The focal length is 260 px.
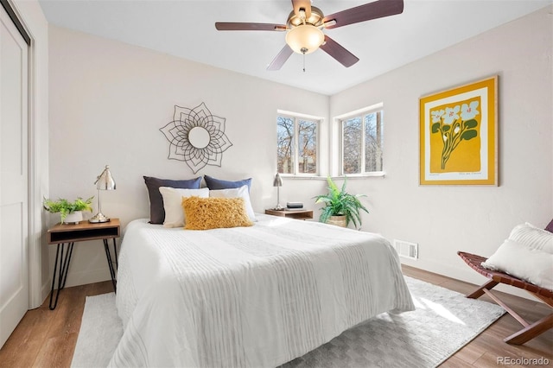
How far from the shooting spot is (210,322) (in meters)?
1.10

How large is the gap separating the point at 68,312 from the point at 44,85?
78.5 inches

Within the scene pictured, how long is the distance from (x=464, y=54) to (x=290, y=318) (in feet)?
10.3

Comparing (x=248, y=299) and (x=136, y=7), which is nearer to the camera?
(x=248, y=299)

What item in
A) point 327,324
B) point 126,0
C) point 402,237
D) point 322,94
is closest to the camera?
point 327,324

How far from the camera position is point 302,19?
75.8 inches

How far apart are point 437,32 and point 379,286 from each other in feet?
8.27

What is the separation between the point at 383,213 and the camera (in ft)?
11.8

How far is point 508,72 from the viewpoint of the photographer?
2.46m

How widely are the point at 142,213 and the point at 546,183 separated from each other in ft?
12.7

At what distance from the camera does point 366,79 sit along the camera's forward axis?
378 centimetres

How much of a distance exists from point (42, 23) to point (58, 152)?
1.14 m

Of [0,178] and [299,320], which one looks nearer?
[299,320]

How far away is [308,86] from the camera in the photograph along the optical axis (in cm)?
405

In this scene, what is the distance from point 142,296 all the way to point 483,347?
2.00 m

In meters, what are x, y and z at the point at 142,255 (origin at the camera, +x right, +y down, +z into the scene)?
(-0.83, 0.44, 1.61)

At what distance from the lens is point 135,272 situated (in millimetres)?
1601

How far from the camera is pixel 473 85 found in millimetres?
2672

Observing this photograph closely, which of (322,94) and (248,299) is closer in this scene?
(248,299)

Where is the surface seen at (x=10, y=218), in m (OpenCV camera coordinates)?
(-1.81, 0.24, 1.78)

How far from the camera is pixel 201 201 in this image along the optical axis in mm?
2387

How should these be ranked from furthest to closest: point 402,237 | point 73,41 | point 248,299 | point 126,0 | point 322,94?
1. point 322,94
2. point 402,237
3. point 73,41
4. point 126,0
5. point 248,299

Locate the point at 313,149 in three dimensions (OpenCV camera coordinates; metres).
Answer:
(0.63, -0.60, 4.46)
